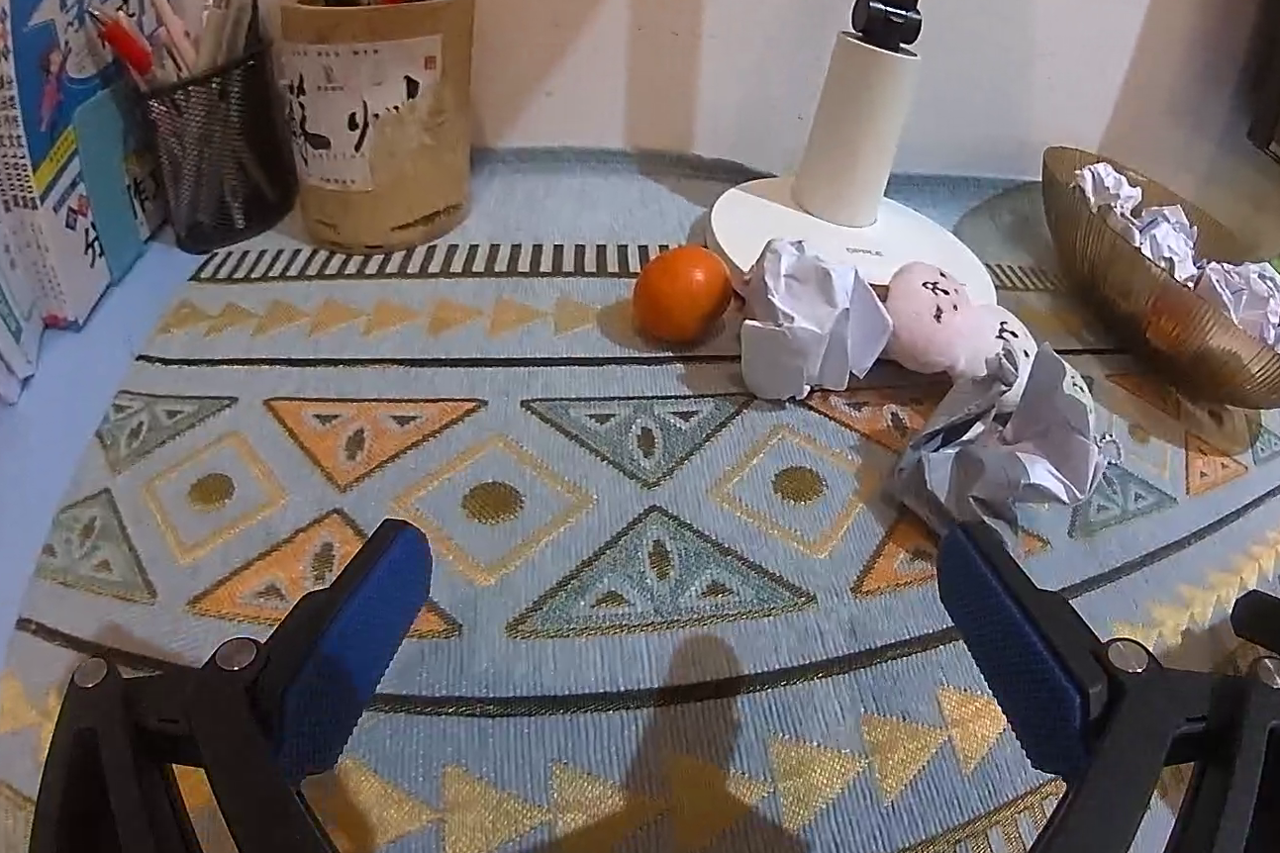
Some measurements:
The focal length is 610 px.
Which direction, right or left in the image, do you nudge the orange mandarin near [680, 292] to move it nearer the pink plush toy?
right

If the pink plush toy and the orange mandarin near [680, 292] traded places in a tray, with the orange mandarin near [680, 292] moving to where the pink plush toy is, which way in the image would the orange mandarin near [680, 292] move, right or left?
right

